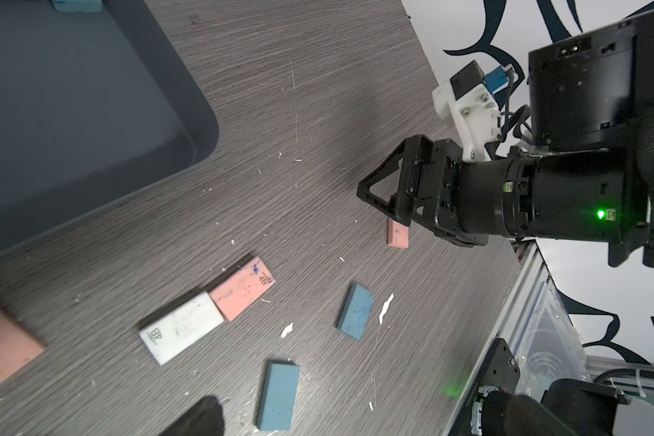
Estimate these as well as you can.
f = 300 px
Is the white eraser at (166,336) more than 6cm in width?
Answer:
no
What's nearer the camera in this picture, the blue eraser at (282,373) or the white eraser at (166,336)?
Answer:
the white eraser
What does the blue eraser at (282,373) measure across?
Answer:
2.6cm
